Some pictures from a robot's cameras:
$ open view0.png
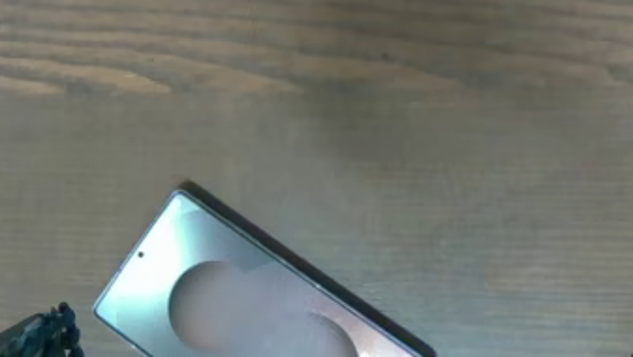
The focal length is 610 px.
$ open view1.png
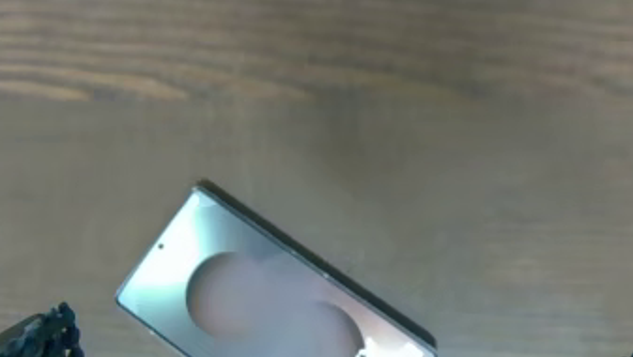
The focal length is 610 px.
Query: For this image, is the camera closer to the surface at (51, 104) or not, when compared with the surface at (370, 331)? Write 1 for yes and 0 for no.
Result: 0
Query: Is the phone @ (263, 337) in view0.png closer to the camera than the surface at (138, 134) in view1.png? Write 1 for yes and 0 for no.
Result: 1
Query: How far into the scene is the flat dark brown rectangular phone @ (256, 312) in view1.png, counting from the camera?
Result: 13.1 in
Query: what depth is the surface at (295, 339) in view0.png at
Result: 12.1 in
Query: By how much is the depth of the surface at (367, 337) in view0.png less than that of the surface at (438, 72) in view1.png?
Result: 2.2 in
